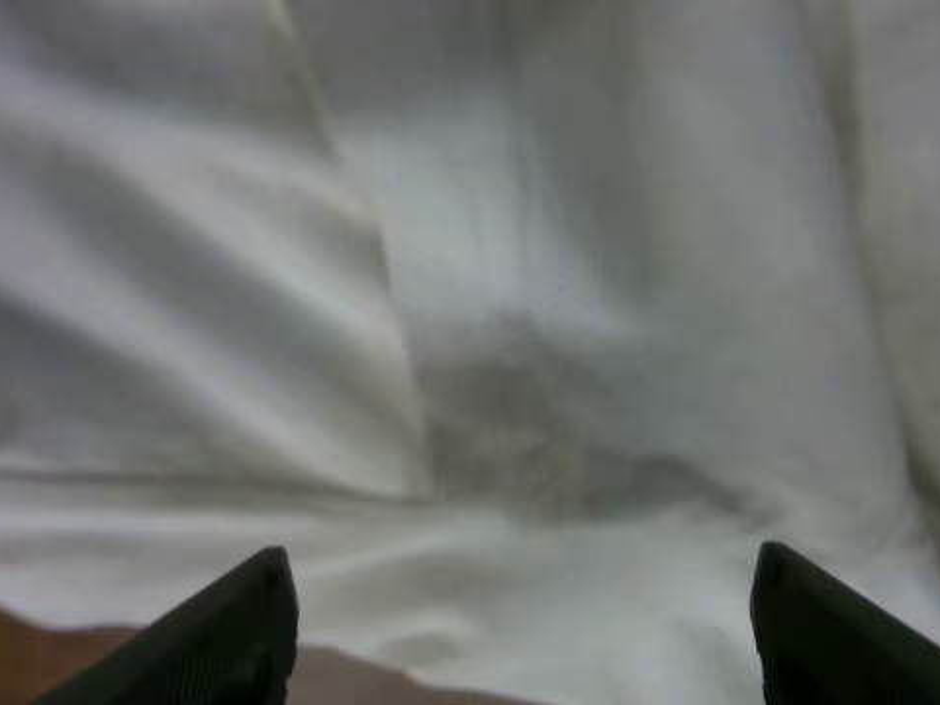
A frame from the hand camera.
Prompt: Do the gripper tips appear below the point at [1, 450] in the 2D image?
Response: yes

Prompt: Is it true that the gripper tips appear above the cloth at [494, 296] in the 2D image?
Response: no

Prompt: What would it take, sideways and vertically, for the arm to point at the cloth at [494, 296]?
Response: left 0.2 in, up 1.3 in

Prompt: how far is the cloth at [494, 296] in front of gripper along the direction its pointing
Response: 1.2 in

